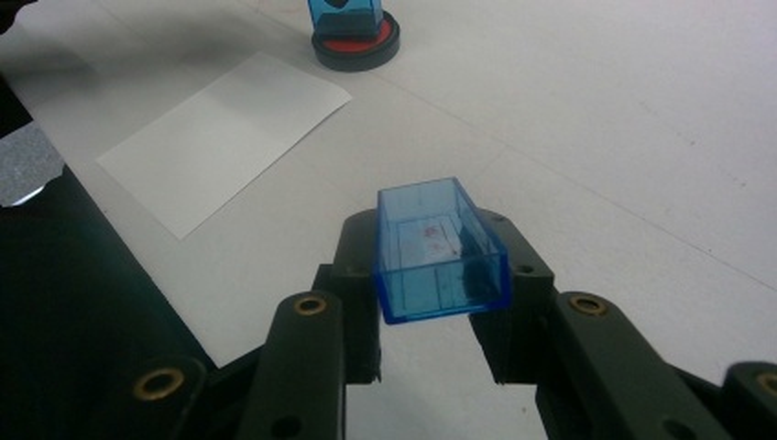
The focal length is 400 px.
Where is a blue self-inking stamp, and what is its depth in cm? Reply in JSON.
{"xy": [354, 28], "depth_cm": 29.0}
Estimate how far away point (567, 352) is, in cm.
6.3
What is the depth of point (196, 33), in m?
0.347
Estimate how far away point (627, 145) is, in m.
0.239
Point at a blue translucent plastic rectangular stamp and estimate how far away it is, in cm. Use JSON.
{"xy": [440, 272], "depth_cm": 7.5}
